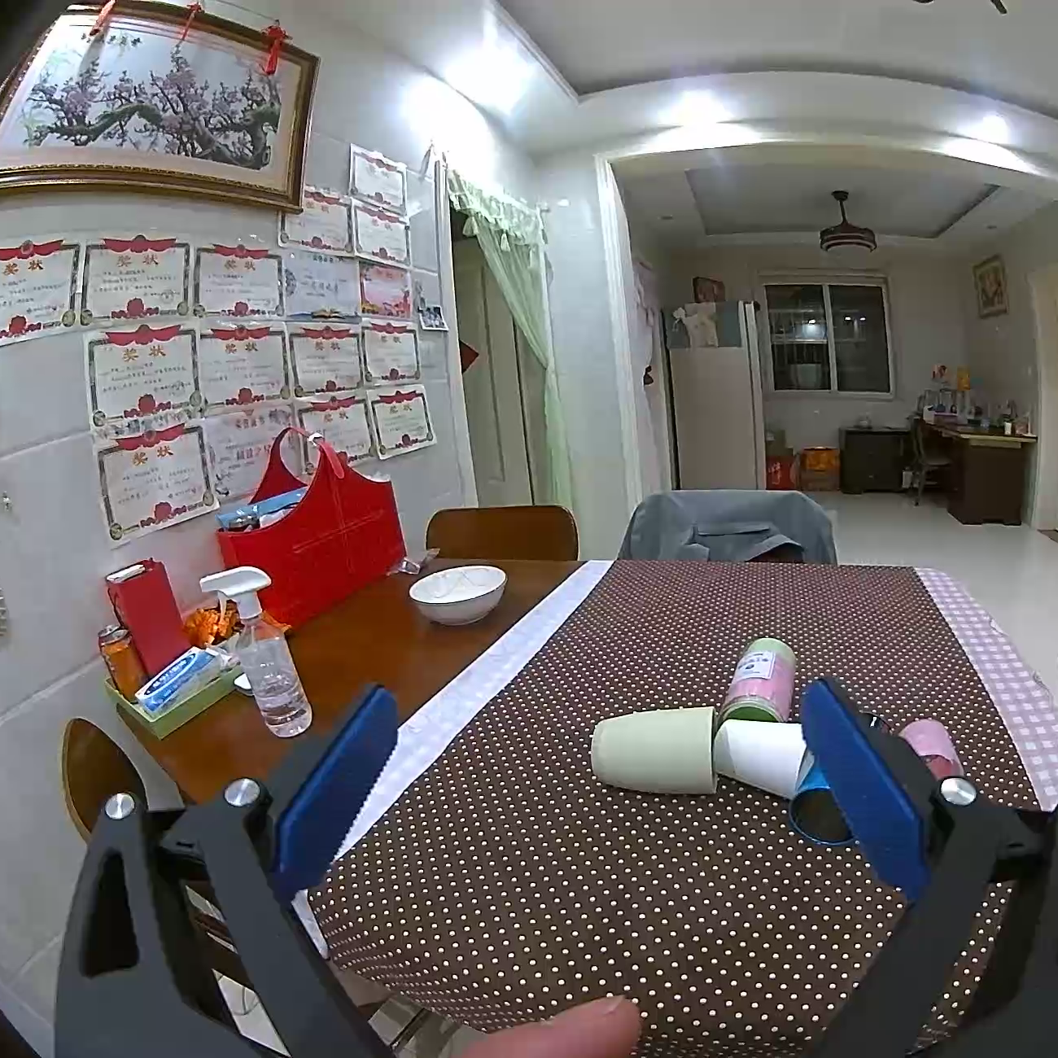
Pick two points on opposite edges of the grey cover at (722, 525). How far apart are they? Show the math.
Actual size ~ 49.0 cm
Endpoints: (630, 523), (832, 528)
Size in pixels = sqrt((832 - 630)**2 + (528 - 523)**2) = 202 px
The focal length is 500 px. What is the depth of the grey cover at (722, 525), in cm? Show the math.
Distance = focal length * actual size / size in pixels = 500 * 49.0 / 202 = 121.3 cm
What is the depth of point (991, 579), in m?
2.217
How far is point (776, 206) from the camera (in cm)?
327.0
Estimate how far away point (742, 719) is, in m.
0.426
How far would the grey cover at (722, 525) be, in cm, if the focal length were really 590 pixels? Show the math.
Distance = focal length * actual size / size in pixels = 590 * 49.0 / 202 = 143.1 cm
